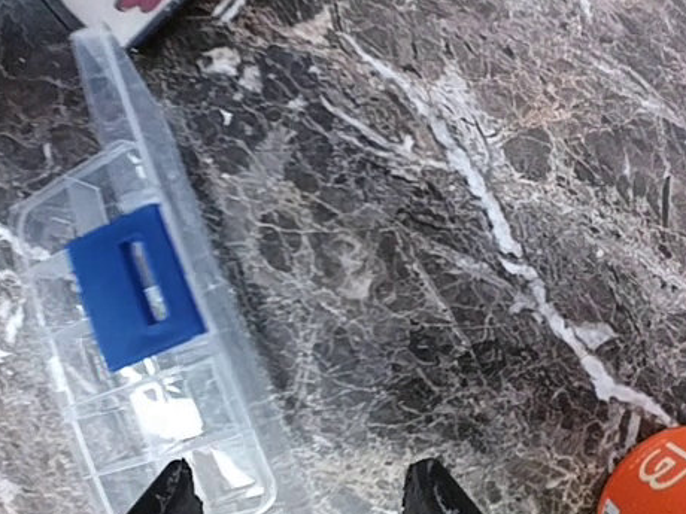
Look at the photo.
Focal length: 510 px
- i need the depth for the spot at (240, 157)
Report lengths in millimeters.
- 167 mm
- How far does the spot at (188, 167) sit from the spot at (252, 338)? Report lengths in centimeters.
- 6.3 cm
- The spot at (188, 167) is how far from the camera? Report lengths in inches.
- 6.7 in
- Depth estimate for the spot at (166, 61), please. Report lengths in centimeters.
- 17.5 cm
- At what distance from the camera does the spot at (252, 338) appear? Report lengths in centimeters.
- 16.1 cm
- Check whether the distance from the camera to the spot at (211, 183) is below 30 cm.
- yes
